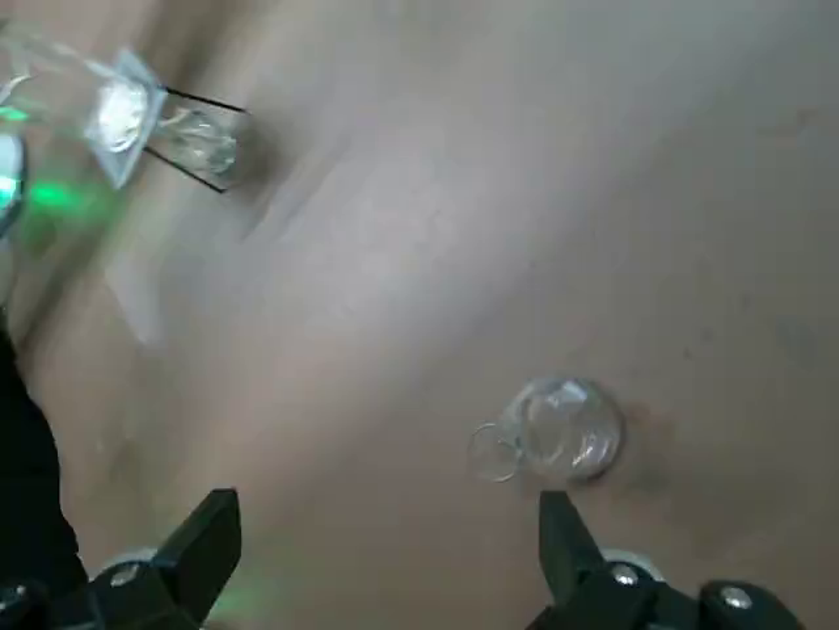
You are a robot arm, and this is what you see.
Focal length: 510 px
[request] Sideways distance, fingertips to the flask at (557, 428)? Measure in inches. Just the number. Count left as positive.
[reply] -4.9
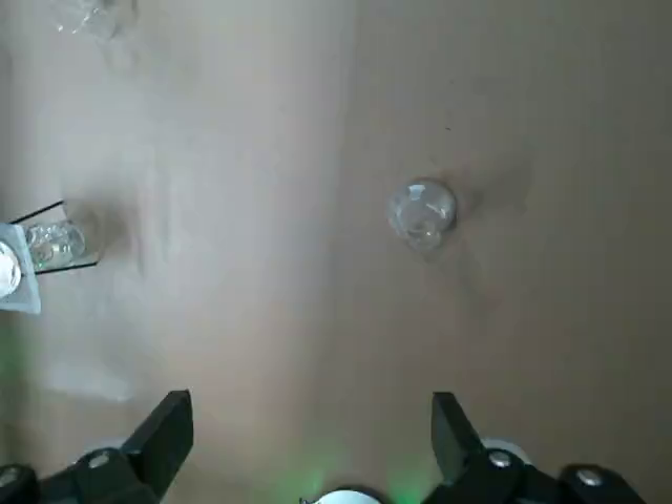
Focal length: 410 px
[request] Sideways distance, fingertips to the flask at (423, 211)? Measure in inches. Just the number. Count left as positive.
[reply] -5.0
